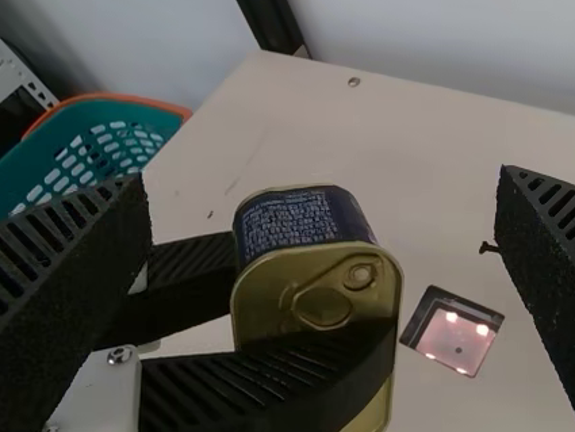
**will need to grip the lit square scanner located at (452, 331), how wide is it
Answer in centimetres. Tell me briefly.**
6.1 centimeters or so.

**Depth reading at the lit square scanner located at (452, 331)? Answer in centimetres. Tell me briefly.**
Its depth is about 38.6 centimeters.

